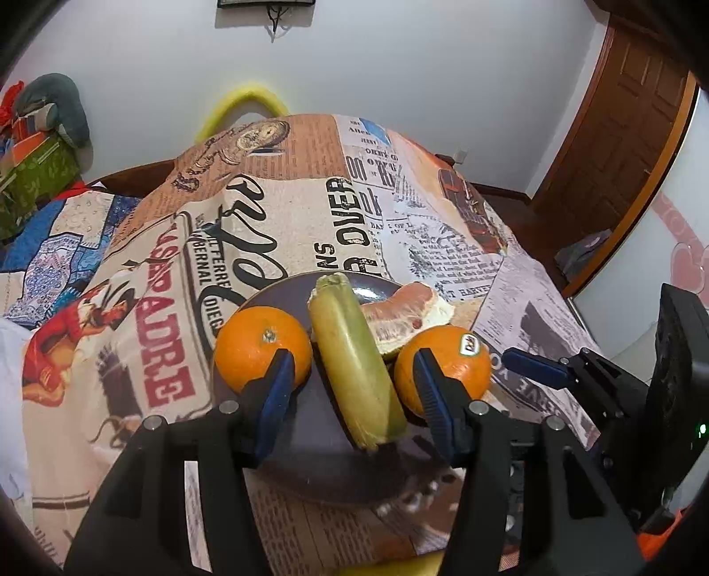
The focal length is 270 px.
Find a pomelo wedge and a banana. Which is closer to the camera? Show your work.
Pomelo wedge: at (403, 310), depth ≈ 21.5 cm
Banana: at (355, 355), depth ≈ 15.4 cm
Comparison: 15.4 < 21.5
Closer: banana
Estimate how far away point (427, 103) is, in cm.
118.5
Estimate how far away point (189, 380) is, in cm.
15.8
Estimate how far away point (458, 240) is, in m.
0.347
